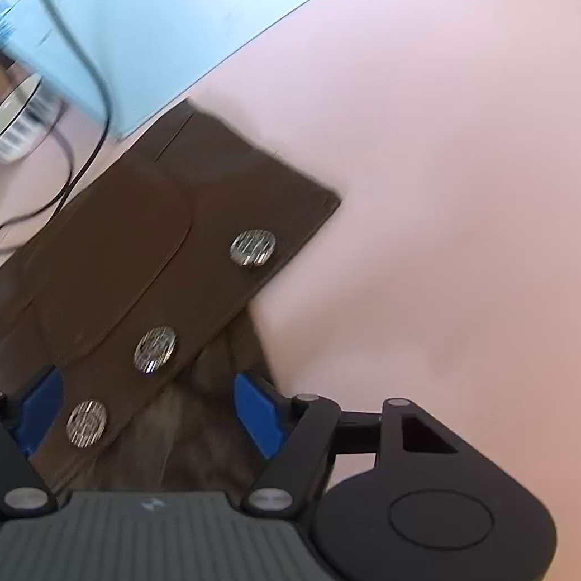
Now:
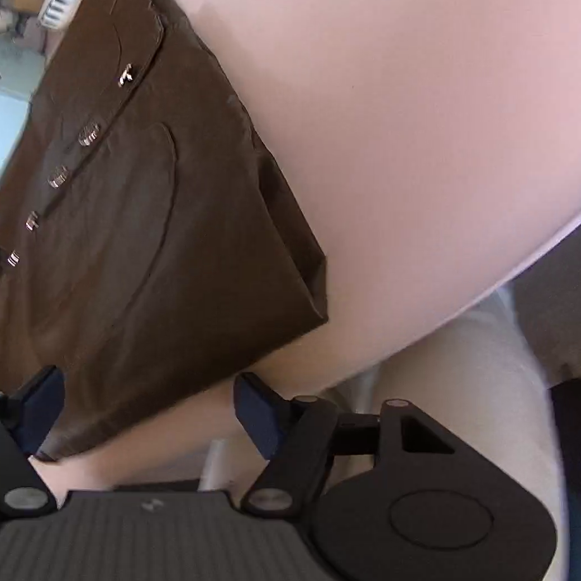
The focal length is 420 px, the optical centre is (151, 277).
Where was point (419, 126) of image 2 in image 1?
out of view
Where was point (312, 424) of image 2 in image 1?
on the gripper
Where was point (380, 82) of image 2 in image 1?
out of view
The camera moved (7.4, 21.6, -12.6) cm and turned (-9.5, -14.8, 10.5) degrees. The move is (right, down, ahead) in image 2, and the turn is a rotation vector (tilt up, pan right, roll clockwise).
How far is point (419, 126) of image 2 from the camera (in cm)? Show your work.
Match in image 1: out of view, so can't triangulate
Estimated depth ≈ 11.1 cm
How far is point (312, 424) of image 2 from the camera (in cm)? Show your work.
Match in image 1: it moves with the camera, so can't triangulate
Estimated depth ≈ 7.9 cm
